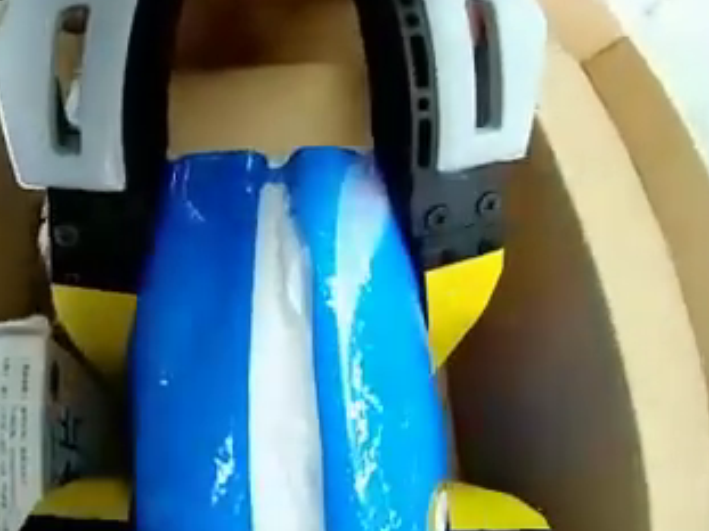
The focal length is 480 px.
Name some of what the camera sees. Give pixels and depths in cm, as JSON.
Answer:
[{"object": "open cardboard shoe box", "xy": [607, 333], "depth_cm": 9.9}, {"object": "soft blue plastic tissue pack", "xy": [276, 447], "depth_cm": 7.3}, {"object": "printed paper leaflet", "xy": [3, 447], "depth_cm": 7.8}]

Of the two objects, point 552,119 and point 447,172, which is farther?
point 552,119

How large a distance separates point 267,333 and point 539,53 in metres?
0.074

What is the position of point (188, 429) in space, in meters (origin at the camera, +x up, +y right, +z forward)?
(-0.028, -0.027, 0.073)

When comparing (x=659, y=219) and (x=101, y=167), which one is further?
(x=659, y=219)

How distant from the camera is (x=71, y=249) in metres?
0.082

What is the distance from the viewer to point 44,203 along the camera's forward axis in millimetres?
145

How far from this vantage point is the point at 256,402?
0.076m

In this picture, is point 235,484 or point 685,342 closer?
point 235,484

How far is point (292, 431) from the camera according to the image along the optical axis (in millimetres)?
75

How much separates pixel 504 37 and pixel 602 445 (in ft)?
0.294

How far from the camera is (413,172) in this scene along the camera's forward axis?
0.091 meters

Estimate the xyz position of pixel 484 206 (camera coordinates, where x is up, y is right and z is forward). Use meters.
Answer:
(0.012, 0.027, 0.098)

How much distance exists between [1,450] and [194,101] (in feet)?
0.563

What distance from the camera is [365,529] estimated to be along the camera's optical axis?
69mm

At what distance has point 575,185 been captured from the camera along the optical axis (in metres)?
0.112

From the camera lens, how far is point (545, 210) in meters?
0.119

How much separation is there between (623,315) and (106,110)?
11.5 cm
